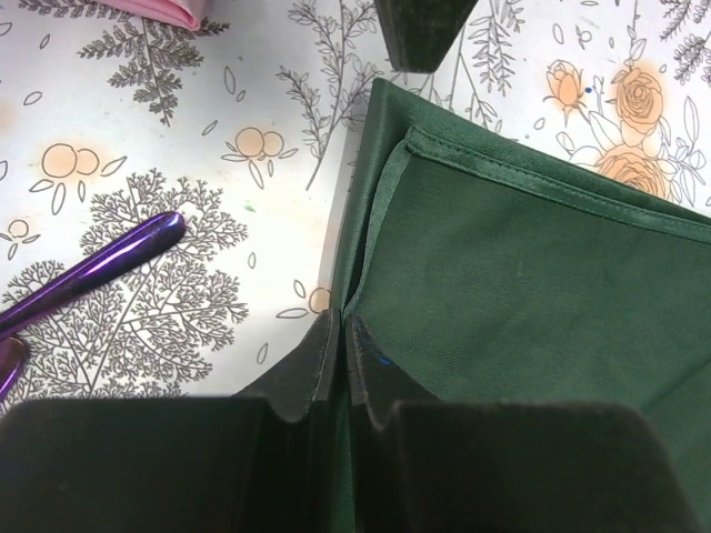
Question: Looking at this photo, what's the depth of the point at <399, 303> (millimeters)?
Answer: 163 mm.

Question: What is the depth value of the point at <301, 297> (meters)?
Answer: 0.156 m.

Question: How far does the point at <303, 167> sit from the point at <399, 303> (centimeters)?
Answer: 6.1 cm.

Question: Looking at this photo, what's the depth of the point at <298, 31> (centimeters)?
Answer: 15.4 cm.

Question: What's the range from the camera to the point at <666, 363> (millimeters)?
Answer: 193 mm.

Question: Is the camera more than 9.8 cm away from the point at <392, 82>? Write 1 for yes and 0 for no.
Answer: 1

